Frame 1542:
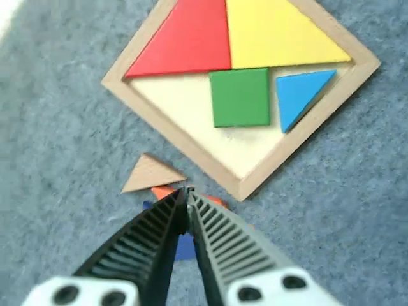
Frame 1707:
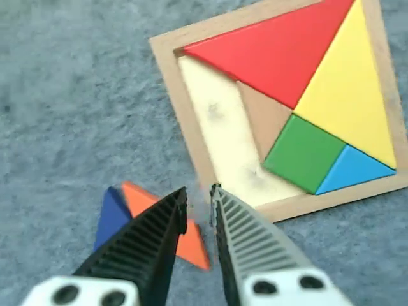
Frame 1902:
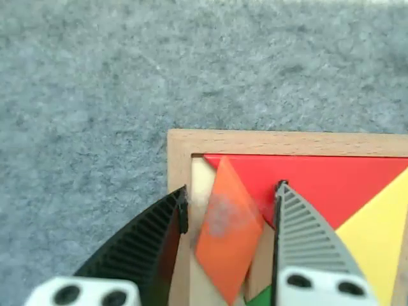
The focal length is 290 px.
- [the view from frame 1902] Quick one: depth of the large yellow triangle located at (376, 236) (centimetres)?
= 13.7
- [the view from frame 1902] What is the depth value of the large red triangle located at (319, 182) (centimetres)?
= 12.9
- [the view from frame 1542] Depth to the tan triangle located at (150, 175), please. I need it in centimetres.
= 19.6
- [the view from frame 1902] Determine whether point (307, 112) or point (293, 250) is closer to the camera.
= point (293, 250)
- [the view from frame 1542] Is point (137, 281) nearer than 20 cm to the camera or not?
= yes
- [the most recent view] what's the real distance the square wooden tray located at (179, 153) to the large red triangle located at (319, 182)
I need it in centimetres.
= 6.3
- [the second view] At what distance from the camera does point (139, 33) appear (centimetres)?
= 16.1
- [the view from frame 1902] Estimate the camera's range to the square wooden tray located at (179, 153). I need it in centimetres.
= 12.2
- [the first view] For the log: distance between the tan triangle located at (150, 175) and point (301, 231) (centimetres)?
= 11.1
